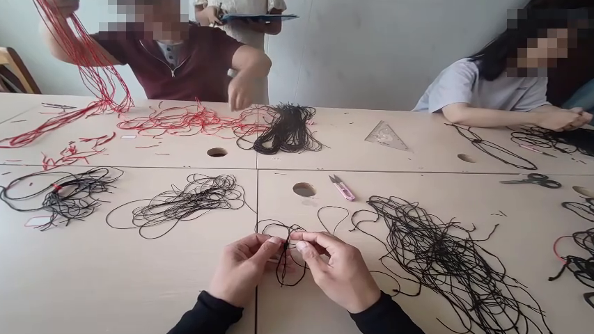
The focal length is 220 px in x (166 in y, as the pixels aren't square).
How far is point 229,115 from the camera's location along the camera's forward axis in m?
0.759

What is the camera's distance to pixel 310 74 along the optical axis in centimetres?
175.0

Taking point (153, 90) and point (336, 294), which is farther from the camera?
point (153, 90)

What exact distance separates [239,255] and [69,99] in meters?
0.954

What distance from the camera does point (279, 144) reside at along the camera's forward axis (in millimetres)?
620

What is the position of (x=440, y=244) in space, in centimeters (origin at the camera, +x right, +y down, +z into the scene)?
(24.6, 18.0, 38.6)

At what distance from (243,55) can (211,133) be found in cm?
42.0

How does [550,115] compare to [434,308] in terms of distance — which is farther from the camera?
[550,115]

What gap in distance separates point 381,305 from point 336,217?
0.650 feet

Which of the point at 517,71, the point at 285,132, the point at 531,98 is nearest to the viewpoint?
the point at 285,132

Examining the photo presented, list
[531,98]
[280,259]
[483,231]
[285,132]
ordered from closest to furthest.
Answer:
[280,259] → [483,231] → [285,132] → [531,98]

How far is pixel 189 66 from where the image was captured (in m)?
0.821

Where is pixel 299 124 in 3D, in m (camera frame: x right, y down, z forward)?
(0.006, -0.184, 0.755)

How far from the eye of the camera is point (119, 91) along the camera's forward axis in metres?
0.679

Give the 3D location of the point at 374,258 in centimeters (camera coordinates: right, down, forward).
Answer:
(12.1, 19.4, 34.3)

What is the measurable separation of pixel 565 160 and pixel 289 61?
5.238ft

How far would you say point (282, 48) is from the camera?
162.7cm

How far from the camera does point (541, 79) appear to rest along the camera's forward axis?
40.77 inches

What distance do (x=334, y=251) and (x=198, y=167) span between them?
1.274 feet

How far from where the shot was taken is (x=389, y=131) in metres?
0.789

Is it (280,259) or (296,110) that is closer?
(280,259)

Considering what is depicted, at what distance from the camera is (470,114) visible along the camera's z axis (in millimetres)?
902

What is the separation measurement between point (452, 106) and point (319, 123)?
549 millimetres
